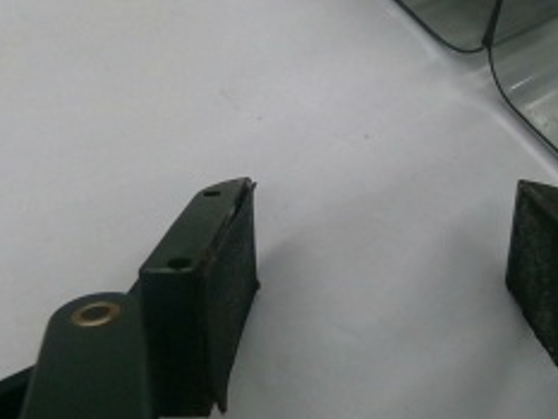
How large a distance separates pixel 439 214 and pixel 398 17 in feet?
0.207

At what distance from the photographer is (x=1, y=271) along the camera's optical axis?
11.6 cm

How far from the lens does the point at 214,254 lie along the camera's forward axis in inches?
2.78

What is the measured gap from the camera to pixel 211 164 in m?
0.124

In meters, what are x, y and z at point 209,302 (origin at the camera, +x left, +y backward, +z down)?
(0.009, -0.068, 0.012)

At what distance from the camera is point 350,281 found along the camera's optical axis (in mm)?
107

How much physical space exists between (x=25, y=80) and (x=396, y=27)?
10.0cm

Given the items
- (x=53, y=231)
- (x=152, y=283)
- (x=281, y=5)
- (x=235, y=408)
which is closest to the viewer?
(x=152, y=283)

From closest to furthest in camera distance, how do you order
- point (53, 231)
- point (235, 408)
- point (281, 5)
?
1. point (235, 408)
2. point (53, 231)
3. point (281, 5)

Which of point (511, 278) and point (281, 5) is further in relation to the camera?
point (281, 5)

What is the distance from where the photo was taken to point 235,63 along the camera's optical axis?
0.139 meters

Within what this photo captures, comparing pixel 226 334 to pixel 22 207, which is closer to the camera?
pixel 226 334

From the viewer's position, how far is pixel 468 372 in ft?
0.313

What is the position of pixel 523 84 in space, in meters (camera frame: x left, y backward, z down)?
(-0.057, -0.115, -0.029)

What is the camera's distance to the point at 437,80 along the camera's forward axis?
0.428 feet

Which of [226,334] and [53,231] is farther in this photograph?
[53,231]

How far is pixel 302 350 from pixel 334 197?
35 millimetres

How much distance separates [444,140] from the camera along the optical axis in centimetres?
12.1

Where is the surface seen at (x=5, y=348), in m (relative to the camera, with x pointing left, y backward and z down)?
(0.052, -0.107, 0.027)

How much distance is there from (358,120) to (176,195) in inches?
1.84

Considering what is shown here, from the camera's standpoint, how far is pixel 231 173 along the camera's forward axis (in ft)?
0.402

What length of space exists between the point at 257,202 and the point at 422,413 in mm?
55

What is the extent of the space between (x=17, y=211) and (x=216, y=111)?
0.050m
